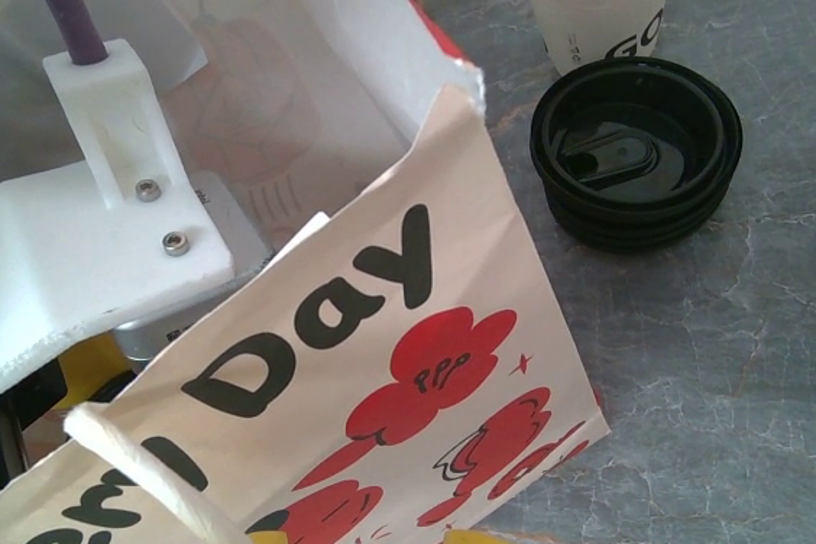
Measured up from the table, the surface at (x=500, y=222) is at 0.219 m.
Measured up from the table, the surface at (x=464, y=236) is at 0.223 m.
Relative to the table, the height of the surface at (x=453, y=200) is 0.232 m.
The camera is 0.310 m above the table.
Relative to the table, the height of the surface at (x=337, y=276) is 0.238 m.
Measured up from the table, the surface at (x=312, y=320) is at 0.234 m.
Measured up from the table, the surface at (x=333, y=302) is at 0.234 m.
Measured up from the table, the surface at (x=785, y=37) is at 0.000 m.
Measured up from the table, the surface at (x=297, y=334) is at 0.234 m.
